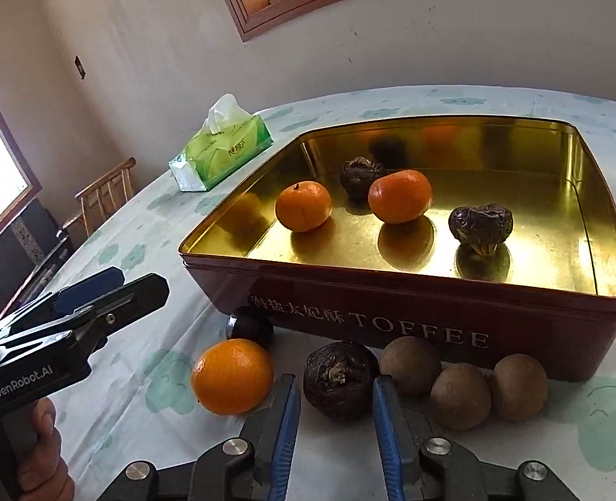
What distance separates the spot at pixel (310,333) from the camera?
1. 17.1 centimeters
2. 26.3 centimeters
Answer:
1
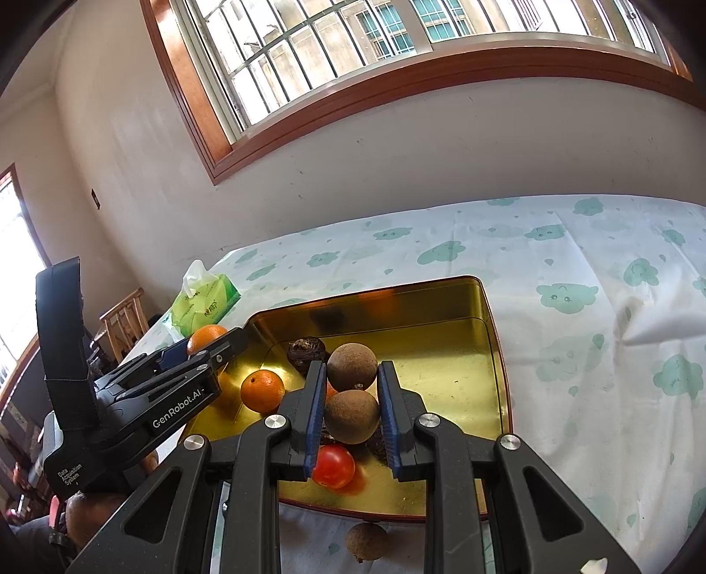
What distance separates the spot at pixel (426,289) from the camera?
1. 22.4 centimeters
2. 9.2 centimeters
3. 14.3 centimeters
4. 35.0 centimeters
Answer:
1
